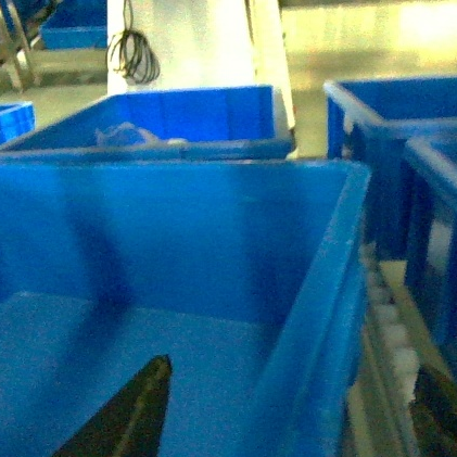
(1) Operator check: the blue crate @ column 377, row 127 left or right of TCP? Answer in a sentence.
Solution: With respect to the fingers, the blue crate @ column 377, row 127 is located on the right.
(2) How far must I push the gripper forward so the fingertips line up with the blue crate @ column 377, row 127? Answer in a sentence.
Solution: Along the tool axis, the blue crate @ column 377, row 127 sits beyond the tool tip by 42.3 centimetres.
